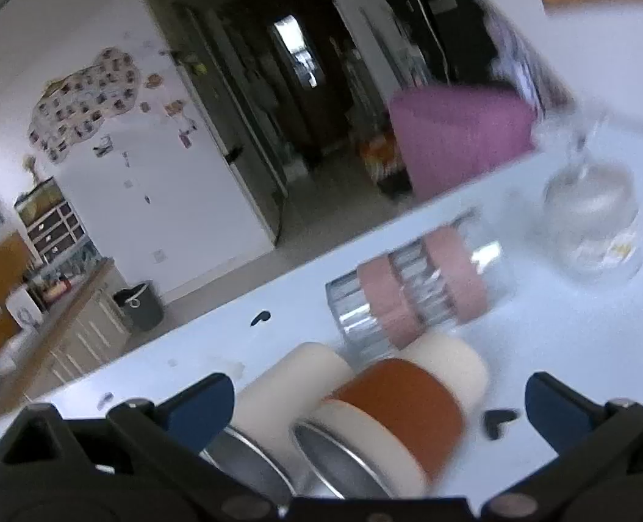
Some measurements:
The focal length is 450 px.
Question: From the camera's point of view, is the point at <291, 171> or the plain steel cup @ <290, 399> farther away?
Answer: The point at <291, 171>

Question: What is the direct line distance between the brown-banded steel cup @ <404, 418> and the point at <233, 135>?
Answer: About 10.2ft

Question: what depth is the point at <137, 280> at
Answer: About 9.8ft

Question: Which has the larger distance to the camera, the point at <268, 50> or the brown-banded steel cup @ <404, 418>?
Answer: The point at <268, 50>

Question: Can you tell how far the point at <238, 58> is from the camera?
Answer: About 13.2ft

